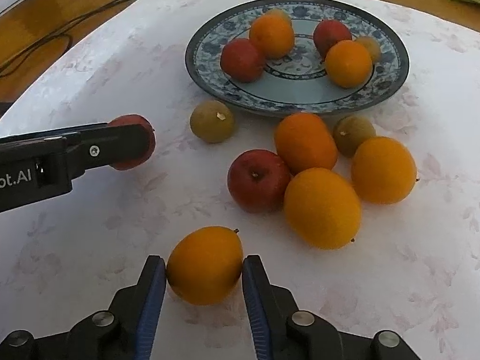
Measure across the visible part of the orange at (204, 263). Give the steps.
Real size ≈ 3.4 cm
Edges: (197, 305), (211, 226)
Apparent size = √((211 - 197)² + (305 - 226)²) = 80 px
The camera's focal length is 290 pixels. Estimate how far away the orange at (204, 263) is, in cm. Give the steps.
Distance from the camera = focal length · real size / apparent size = 290 · 3.4 / 80 = 12.3 cm
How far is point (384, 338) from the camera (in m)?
0.06
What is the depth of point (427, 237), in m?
0.12
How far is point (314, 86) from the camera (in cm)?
18.2
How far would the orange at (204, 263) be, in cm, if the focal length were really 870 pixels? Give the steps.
Distance from the camera = focal length · real size / apparent size = 870 · 3.4 / 80 = 37.0 cm
